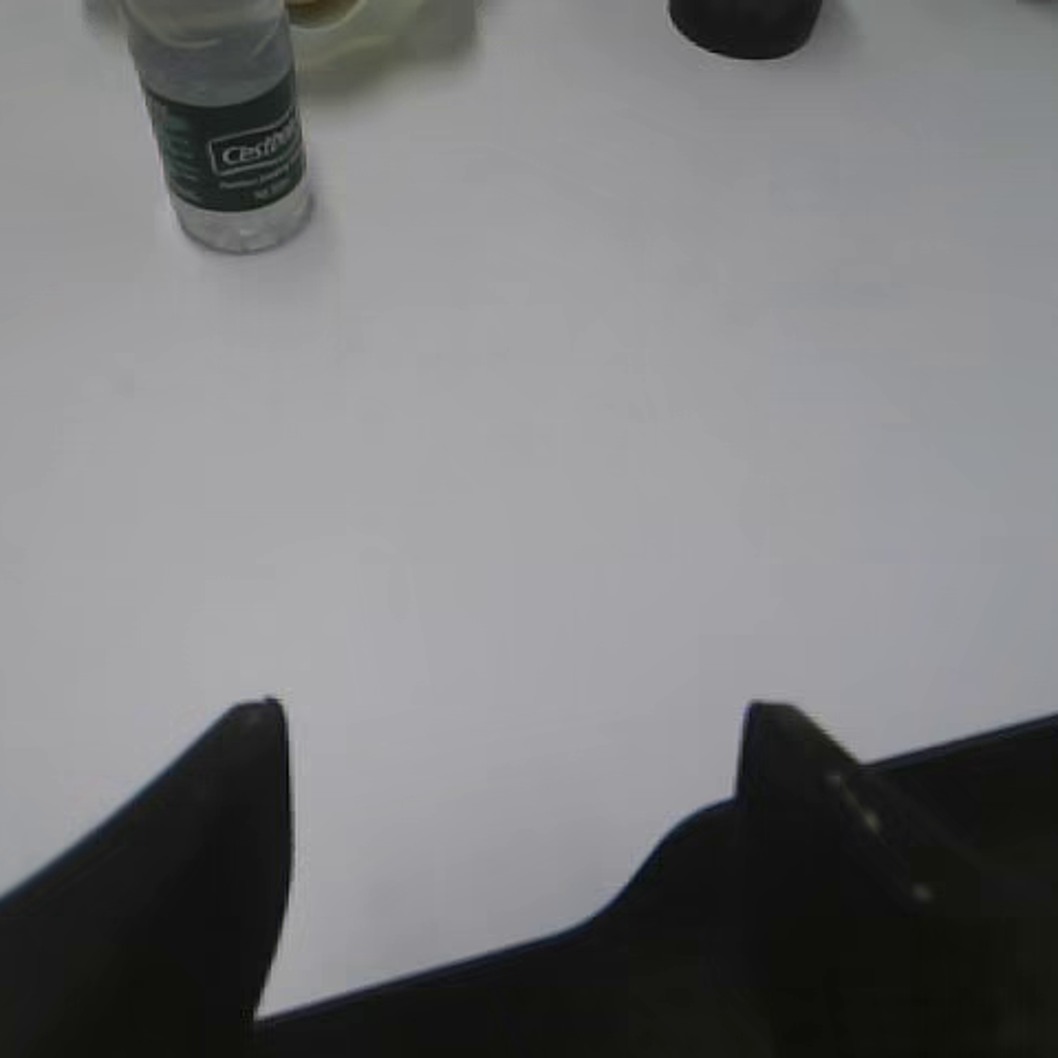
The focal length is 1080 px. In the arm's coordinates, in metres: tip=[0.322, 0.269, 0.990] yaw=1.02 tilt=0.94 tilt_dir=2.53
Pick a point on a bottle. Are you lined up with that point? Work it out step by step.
Bottle: at (210, 56)
Where the gripper would land if it went straight down: (438, 1018)
Error right in the image ≈ -0.089 m
Error up in the image ≈ 0.284 m
Image right, in the arm's axes = (cos(yaw), sin(yaw)) = (cos(1.02), sin(1.02)) = (0.523, 0.852)
Image up, in the arm's axes = (-sin(yaw), cos(yaw)) = (-0.852, 0.523)
Move = error right × image right + error up × image up = -0.089 × (0.523, 0.852) + 0.284 × (-0.852, 0.523) = (-0.289, 0.073) m
Goal = tip + move = (0.322, 0.269) + (-0.289, 0.073) = (0.033, 0.342) m
Length of the move = √((-0.289)² + 0.073²) = 0.298 m
Lined up (within 0.02 m)? 0.298 ≥ 0.02, so no
